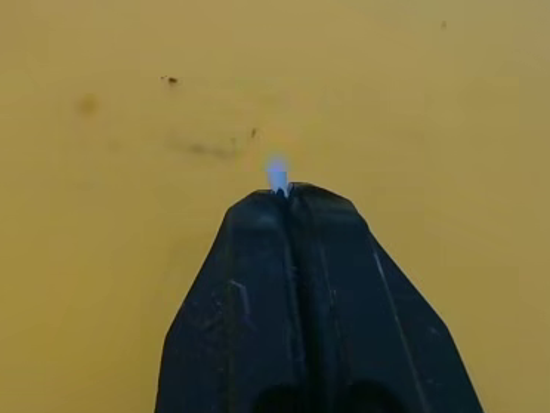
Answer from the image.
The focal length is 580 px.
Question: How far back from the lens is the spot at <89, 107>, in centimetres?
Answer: 13.3 centimetres

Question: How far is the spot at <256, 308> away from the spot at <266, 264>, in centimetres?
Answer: 0.7 centimetres

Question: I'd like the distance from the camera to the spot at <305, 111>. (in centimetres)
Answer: 14.4 centimetres

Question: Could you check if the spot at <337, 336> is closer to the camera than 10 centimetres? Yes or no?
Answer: yes

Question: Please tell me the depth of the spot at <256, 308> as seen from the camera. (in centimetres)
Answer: 6.7 centimetres

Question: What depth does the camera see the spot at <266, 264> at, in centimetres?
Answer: 7.3 centimetres

